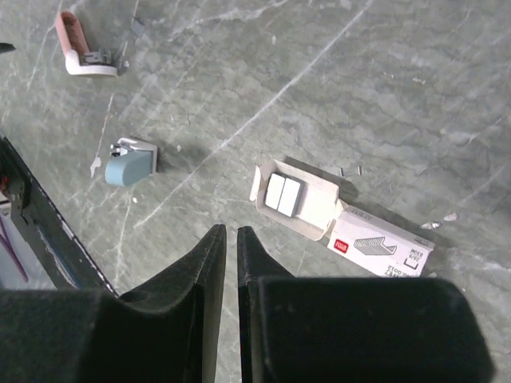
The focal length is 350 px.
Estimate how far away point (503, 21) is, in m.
0.17
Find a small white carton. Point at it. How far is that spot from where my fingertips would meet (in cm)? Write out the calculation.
Where the fingertips would meet: pixel (231, 233), depth ~ 14.9 cm
Small white carton: pixel (387, 250), depth ~ 20.1 cm
Forward = object depth - fingertip depth = 20.1 - 14.9 = 5.2 cm
Right of the fingertips ~ 8.9 cm
Down from the fingertips ~ 1.7 cm
Distance = sqrt(forward**2 + right**2 + down**2) = sqrt(5.2**2 + 8.9**2 + 1.7**2) = 10.4 cm
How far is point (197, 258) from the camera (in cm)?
10.5
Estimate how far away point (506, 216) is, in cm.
18.1
